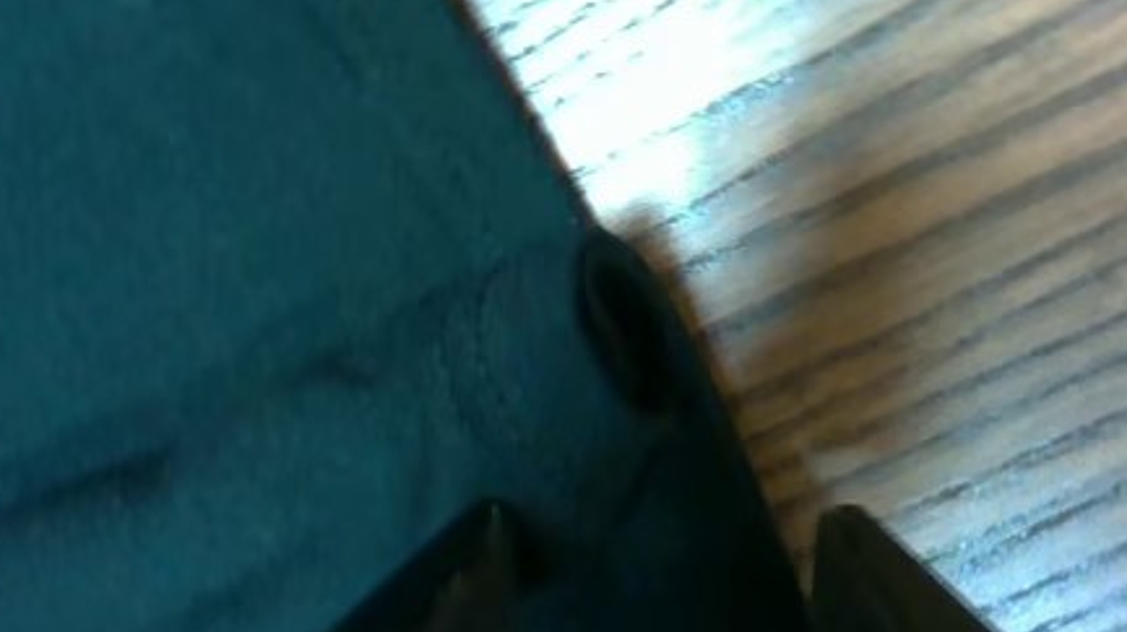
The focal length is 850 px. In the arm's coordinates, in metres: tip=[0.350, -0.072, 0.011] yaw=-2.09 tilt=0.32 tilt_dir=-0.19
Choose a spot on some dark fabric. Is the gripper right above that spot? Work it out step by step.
Dark fabric: pixel (219, 336)
Going straight down, the gripper lands at: (675, 482)
Offset right in the image ≈ -0.065 m
Offset up in the image ≈ 0.018 m
Image right, in the arm's axes = (cos(yaw), sin(yaw)) = (cos(-2.09), sin(-2.09)) = (-0.496, -0.868)
Image up, in the arm's axes = (-sin(yaw), cos(yaw)) = (0.868, -0.496)
Move = offset right × image right + offset up × image up = -0.065 × (-0.496, -0.868) + 0.018 × (0.868, -0.496) = (0.048, 0.047) m
New position = tip + move = (0.350, -0.072) + (0.048, 0.047) = (0.398, -0.025) m
Distance to move = √(0.048² + 0.047²) = 0.067 m
Lined up (within 0.02 m)? 0.067 ≥ 0.02, so no
